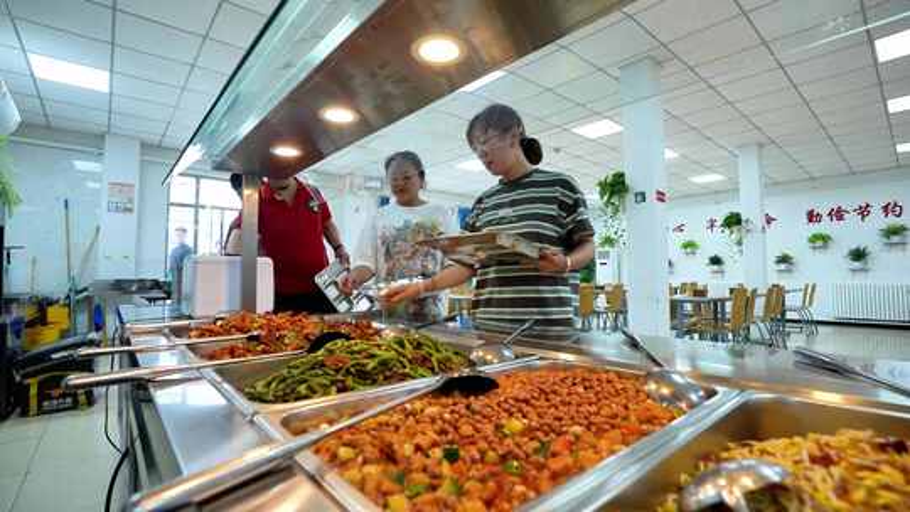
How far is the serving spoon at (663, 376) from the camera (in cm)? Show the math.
Opposite edges: (620, 330), (708, 396)
Actual size across the line of sight ≈ 20.5 cm
Size in the image = √((708 − 620)² + (396 − 330)²) = 110 px
Focal length ≈ 410 px
Depth = focal length × actual size ÷ size in the image = 410 × 20.5 ÷ 110 = 76.4 cm
